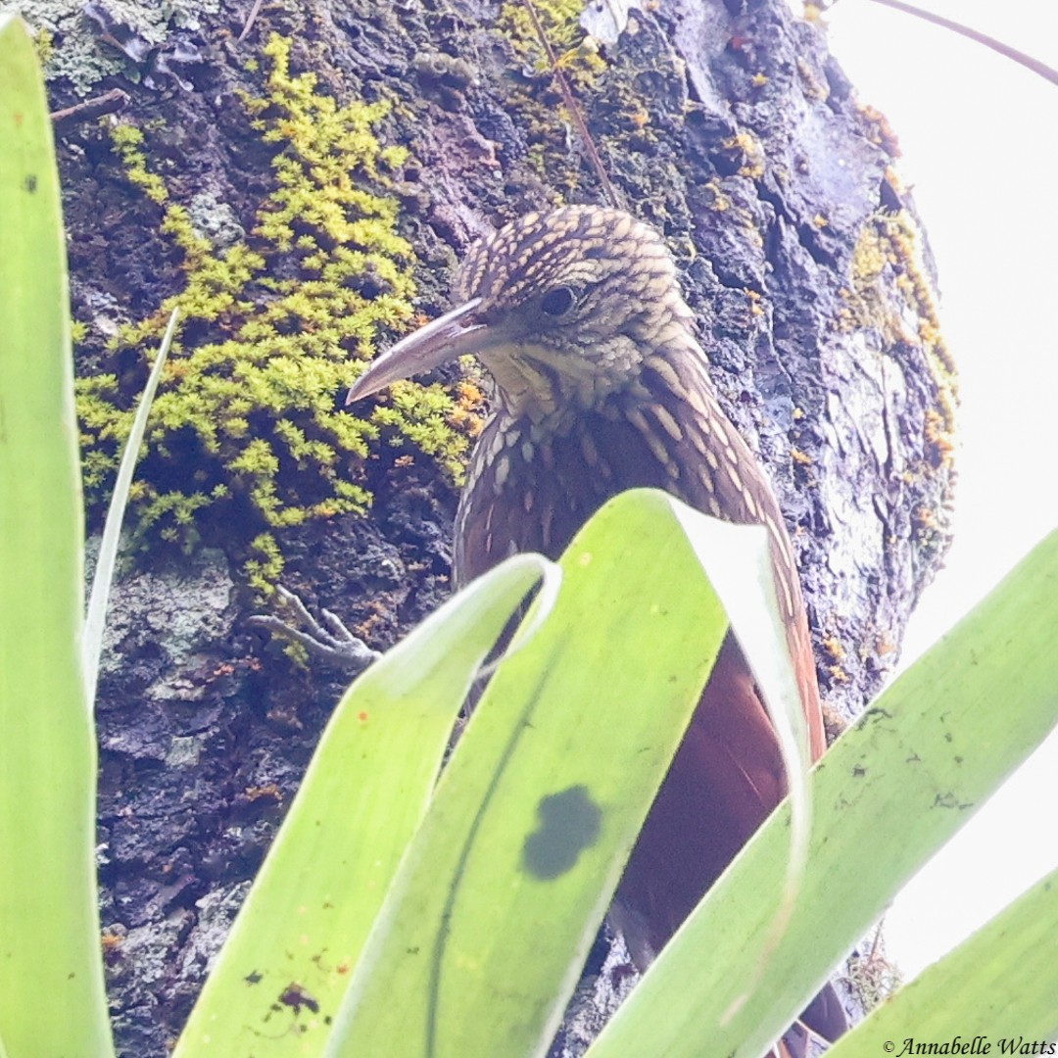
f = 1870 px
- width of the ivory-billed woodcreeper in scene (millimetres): 60
